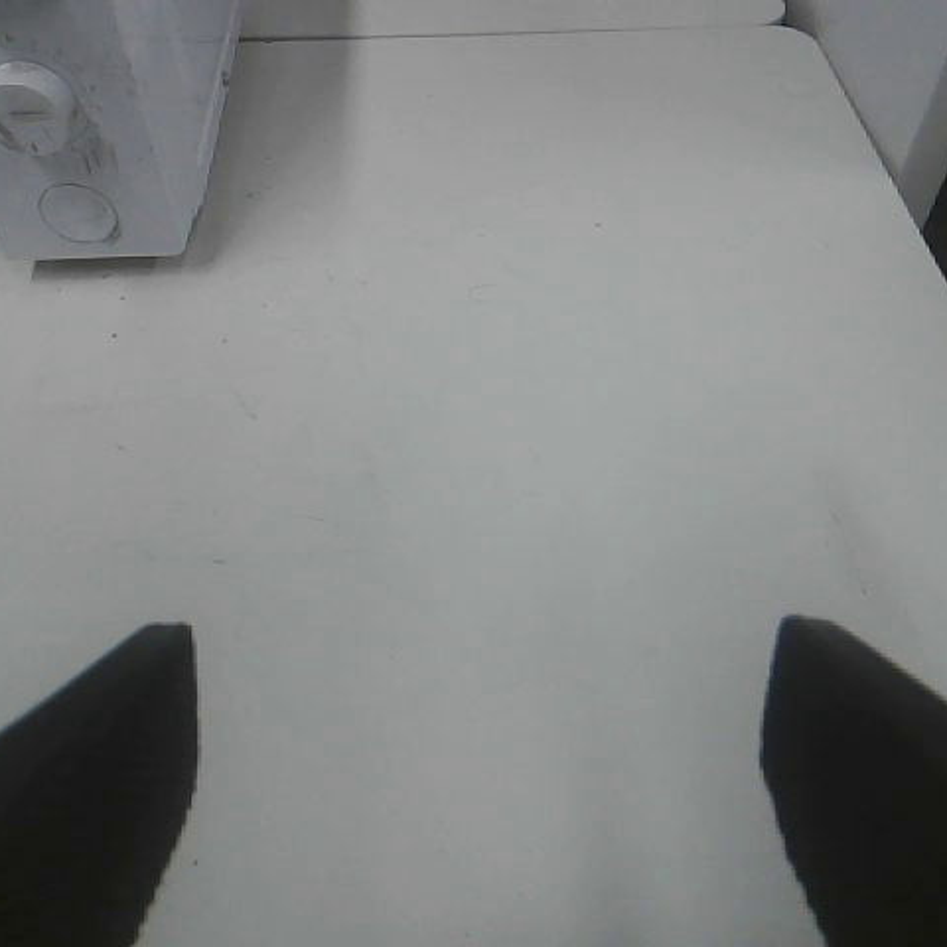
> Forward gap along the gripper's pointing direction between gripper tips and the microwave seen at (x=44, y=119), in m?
0.36 metres forward.
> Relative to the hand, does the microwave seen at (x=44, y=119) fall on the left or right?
For the microwave seen at (x=44, y=119), it's left.
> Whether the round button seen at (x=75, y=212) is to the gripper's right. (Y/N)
N
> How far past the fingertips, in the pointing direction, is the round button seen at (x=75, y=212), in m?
Still 0.40 metres.
